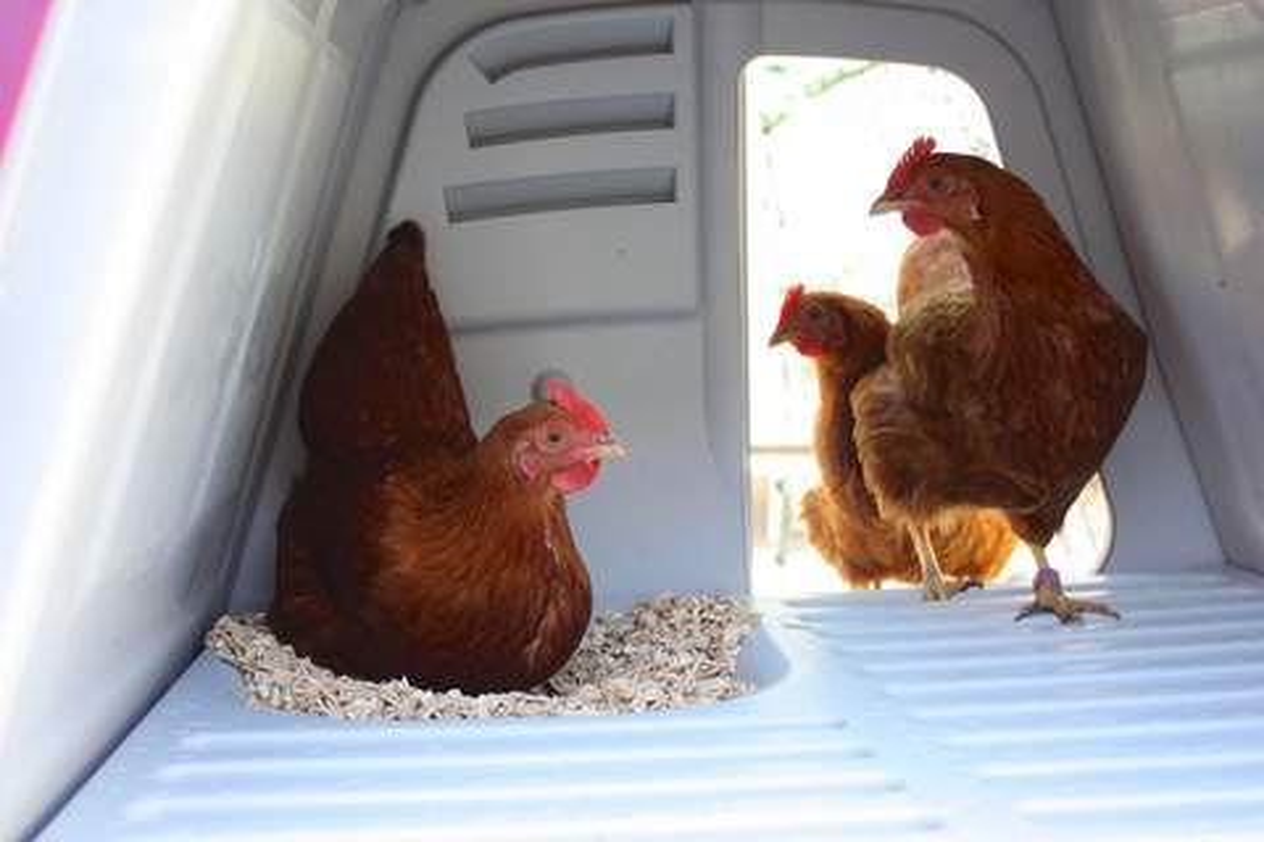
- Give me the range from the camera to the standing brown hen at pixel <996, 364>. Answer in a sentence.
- The standing brown hen at pixel <996, 364> appears at a camera distance of 1.66 meters.
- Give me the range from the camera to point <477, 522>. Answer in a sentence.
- Point <477, 522> appears at a camera distance of 1.53 meters.
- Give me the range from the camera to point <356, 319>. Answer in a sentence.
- Point <356, 319> appears at a camera distance of 1.61 meters.
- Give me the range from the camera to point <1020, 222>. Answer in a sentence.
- Point <1020, 222> appears at a camera distance of 1.65 meters.
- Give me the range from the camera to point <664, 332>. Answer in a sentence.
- Point <664, 332> appears at a camera distance of 1.71 meters.
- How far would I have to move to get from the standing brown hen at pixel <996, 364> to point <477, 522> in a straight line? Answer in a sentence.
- The estimated distance from point <477, 522> to the standing brown hen at pixel <996, 364> is 0.40 meters.
